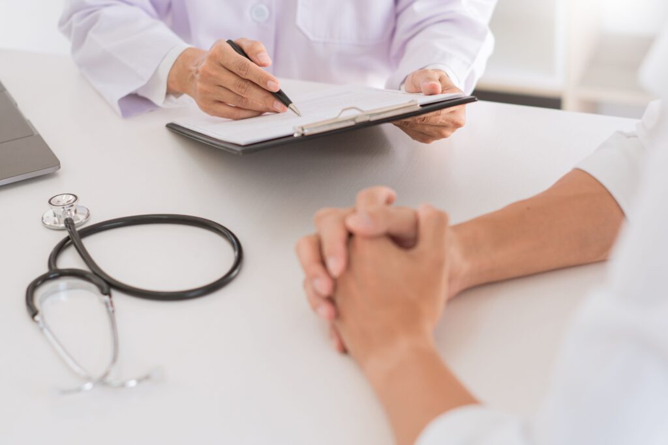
Q: The stethoscope — depth?
A: about 88.5 centimetres
Q: Depth reading at the black stethoscope tube?
A: about 97.9 centimetres
Q: How far into the scene is the metal clip on clipboard near [355, 118], counting from the camera?
A: about 95.8 centimetres
Q: Does point [362, 277] appear deeper in the image than the paper?
A: no
Q: What's the straight distance from the stethoscope near [104, 281] over to the black stethoscope tube near [147, 220]?
A: about 11.0 centimetres
